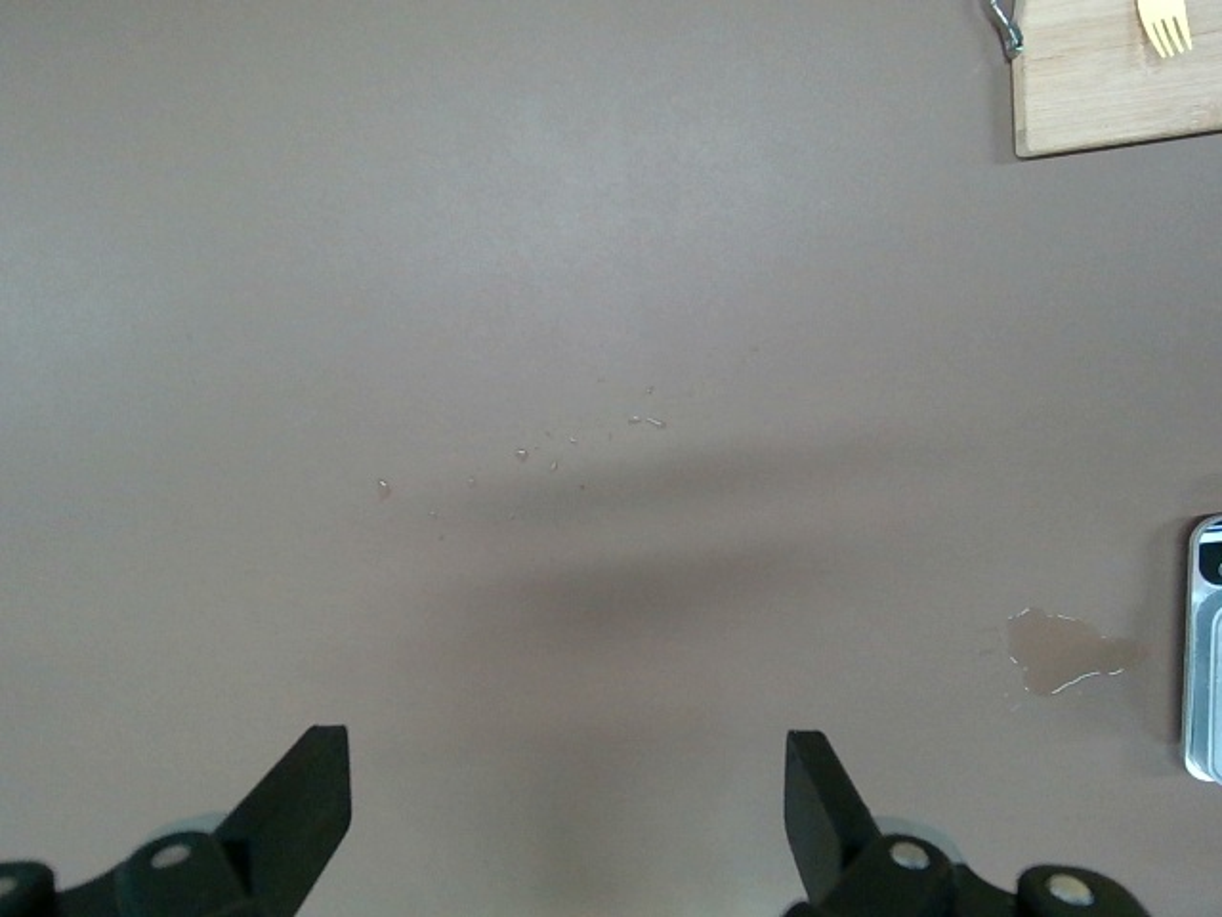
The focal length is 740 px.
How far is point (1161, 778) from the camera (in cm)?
57.0
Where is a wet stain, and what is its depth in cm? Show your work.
Pixel: (1058, 650)
Edge pixels: (1008, 644), (1119, 672)
Span in pixels = √((1119 − 1008)² + (672 − 644)²) = 114 px
True span ≈ 8.8 cm
Depth = focal length × true span ÷ span in pixels = 740 × 8.8 ÷ 114 = 57.1 cm
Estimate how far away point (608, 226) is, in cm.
49.6
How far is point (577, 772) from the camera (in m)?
0.58
